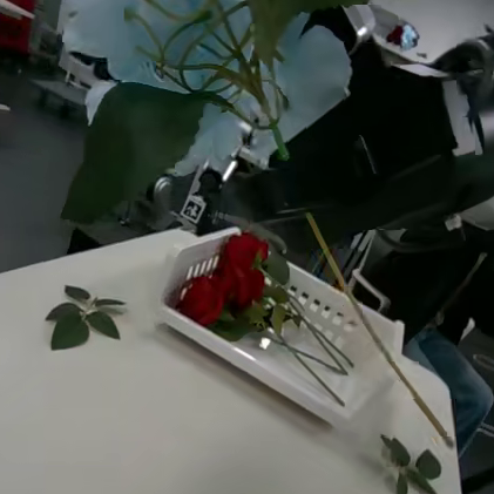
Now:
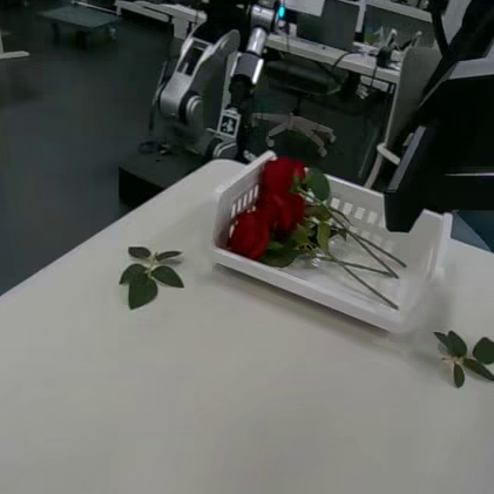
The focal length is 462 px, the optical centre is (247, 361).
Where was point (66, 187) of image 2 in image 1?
[13, 232]
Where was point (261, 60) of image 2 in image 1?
[234, 162]
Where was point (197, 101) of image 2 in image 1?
[166, 182]
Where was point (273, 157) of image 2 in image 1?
[238, 233]
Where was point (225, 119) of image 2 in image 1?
[191, 203]
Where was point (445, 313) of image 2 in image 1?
[390, 421]
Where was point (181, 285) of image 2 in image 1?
[117, 336]
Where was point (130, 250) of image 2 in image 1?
[67, 289]
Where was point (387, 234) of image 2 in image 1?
[339, 330]
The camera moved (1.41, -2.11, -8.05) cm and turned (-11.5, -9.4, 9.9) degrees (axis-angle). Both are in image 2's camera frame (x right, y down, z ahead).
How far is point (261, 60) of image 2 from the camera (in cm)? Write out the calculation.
Match in image 1: (234, 162)
Lens distortion: too large to triangulate
Depth ≈ 191.1 cm
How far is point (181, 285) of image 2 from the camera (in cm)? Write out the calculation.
Match in image 1: (117, 336)
Lens distortion: small
Corrected for the turn = (117, 336) rotated by (11.5, 9.4, -9.9) degrees = (183, 260)
Shift in y = 260 − 285 = -25 px
Pixels from centre = 260 − 361 = -101 px
Depth = (focal length × move down − pixels from centre × move ahead) ÷ shift = (462 × (-2.11) − (-101) × (-8.05)) ÷ (-25) = (-974.82 − 813.05) ÷ (-25) = -1787.87 ÷ (-25) = 71.5 cm
